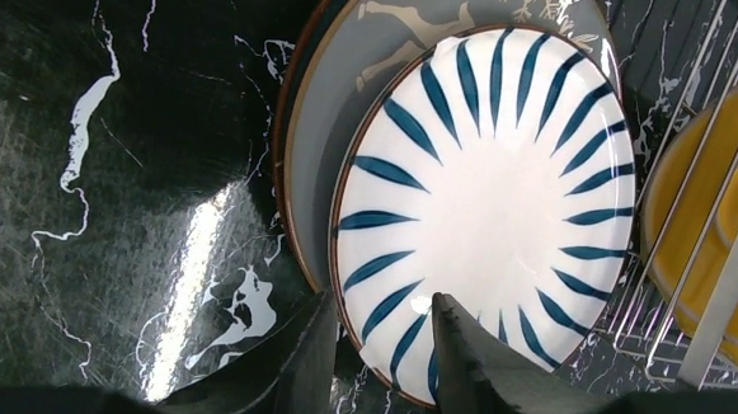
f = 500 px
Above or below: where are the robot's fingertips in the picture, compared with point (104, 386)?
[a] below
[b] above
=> b
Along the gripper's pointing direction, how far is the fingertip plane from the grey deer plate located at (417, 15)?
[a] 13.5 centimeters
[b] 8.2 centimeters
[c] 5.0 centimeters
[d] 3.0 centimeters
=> a
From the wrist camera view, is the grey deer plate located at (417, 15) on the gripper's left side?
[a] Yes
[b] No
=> b
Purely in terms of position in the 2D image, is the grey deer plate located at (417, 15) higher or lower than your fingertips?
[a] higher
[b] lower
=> a
